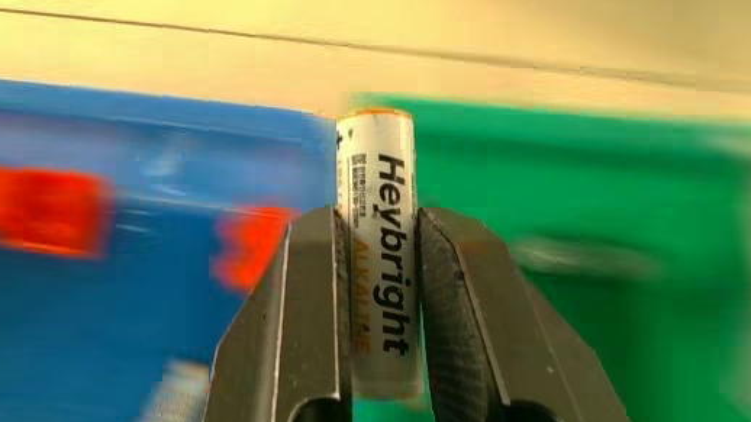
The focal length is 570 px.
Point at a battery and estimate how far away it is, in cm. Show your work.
Position in the image: (379, 250)
Endpoints: (373, 109), (385, 399)
Size in pixels = √((385 − 373)² + (399 − 109)²) = 290 px
Physical size ≈ 4.6 cm
Distance = focal length × physical size ÷ size in pixels = 570 × 4.6 ÷ 290 = 9.0 cm
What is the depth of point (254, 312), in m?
0.07
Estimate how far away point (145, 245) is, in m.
0.22
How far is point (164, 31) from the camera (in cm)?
26.4
